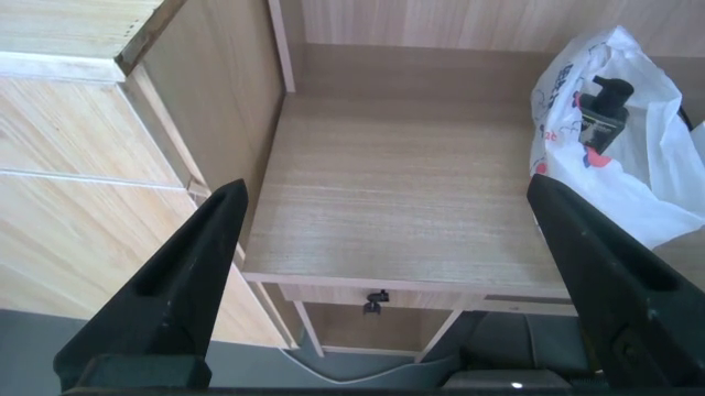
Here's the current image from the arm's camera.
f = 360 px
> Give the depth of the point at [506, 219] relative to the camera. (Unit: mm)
485 mm.
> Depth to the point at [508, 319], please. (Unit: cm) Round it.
112 cm.
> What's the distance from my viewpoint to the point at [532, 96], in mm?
607 mm.
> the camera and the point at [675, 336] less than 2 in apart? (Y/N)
N.
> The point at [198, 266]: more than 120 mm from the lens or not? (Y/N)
N.
